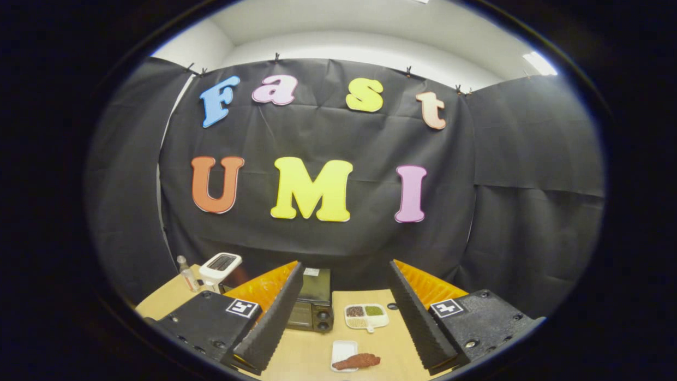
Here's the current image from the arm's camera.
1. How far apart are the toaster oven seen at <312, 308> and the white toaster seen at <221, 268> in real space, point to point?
16.4 in
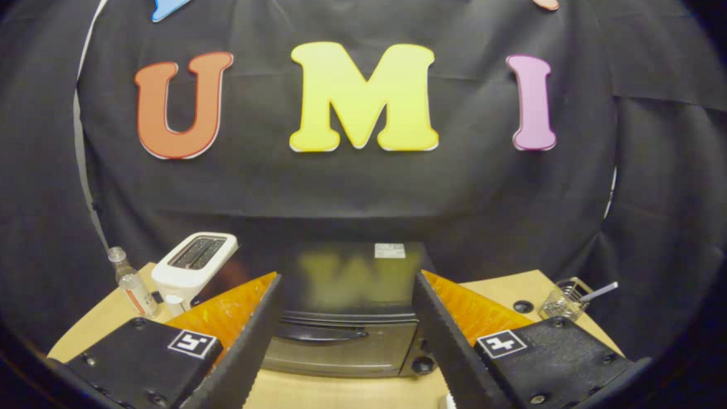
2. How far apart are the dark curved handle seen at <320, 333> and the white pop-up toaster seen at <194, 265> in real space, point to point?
11.5 in
